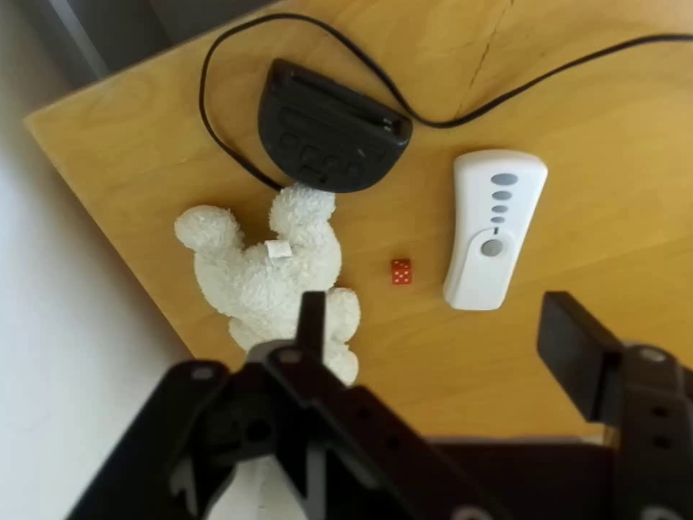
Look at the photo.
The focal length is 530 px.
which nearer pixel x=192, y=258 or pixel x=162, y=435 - pixel x=162, y=435
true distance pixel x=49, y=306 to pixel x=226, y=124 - 0.208 m
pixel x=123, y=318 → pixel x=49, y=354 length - 0.095 m
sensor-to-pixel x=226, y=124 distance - 0.371 m
